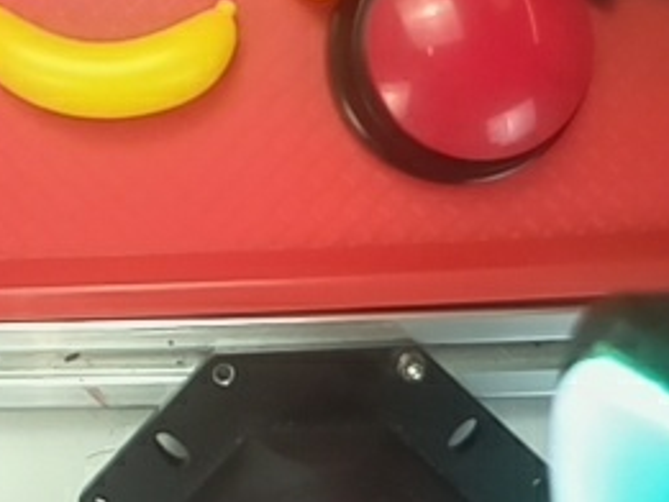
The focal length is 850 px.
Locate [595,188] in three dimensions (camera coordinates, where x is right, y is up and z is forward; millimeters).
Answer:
(89, 21, 295)

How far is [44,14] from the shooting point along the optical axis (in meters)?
0.267

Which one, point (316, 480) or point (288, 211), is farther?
point (288, 211)

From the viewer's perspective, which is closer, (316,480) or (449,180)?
(316,480)

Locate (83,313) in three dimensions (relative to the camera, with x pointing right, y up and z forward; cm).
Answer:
(-8.1, -2.1, 27.4)

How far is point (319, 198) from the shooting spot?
28.5 centimetres

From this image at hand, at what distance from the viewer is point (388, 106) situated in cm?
25.8

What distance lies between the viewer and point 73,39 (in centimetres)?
26.9

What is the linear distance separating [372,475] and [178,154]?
11.7cm

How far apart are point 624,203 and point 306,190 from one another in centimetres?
10.9

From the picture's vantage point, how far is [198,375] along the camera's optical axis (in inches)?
10.70

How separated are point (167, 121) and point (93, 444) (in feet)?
0.362

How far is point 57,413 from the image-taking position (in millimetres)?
282

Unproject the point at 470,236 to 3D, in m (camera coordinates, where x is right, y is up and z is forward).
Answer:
(0.046, 0.005, 0.293)

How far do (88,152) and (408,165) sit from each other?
4.17 inches

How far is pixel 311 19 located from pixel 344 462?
0.140 metres

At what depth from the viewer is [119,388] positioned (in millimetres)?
283

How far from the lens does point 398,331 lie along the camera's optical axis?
0.290 meters

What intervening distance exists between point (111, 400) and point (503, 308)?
0.134 meters

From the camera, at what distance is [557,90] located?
0.865 ft
